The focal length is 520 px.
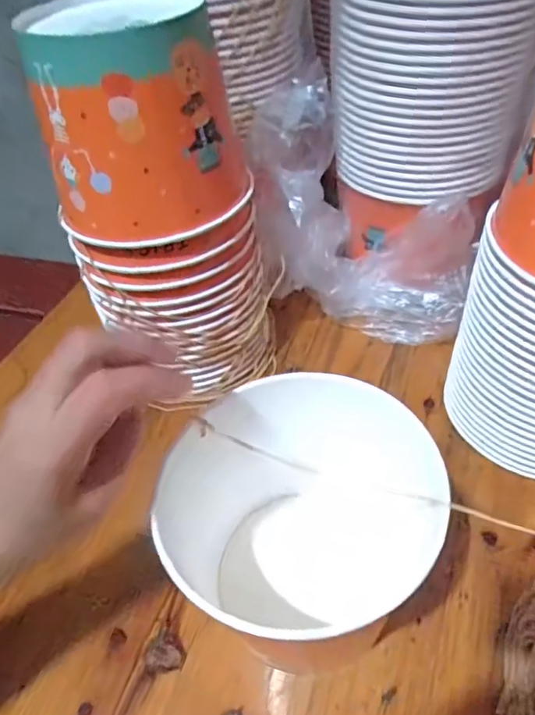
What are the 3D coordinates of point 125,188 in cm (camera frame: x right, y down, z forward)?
(-10.2, -12.1, 38.7)

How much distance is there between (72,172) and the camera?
0.389 metres

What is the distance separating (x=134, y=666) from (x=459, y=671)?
0.221 meters

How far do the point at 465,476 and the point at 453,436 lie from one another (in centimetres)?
4.2

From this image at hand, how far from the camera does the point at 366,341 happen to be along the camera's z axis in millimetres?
566

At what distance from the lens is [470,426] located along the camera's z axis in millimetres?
460

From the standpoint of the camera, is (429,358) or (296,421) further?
(429,358)

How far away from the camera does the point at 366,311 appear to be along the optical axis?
56.0 cm

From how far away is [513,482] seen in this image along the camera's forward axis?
1.411ft

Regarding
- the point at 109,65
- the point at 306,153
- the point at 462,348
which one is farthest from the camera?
the point at 306,153

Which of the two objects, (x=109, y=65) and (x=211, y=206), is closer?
(x=109, y=65)

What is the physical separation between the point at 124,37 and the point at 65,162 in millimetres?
97

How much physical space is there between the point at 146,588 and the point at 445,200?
0.404 metres

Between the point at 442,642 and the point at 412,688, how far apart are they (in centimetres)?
3.7

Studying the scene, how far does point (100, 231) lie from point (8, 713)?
345mm

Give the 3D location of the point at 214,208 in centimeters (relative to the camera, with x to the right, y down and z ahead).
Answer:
(-4.1, -11.7, 42.1)

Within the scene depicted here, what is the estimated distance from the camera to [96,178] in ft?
1.259

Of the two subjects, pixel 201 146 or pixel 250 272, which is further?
pixel 250 272

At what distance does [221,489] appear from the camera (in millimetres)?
424

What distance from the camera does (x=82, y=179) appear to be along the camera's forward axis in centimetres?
38.7

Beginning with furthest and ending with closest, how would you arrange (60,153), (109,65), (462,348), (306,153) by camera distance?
(306,153) > (462,348) > (60,153) > (109,65)

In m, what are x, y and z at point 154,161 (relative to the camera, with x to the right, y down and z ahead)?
(-0.079, -0.137, 0.379)

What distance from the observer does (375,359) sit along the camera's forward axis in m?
0.548
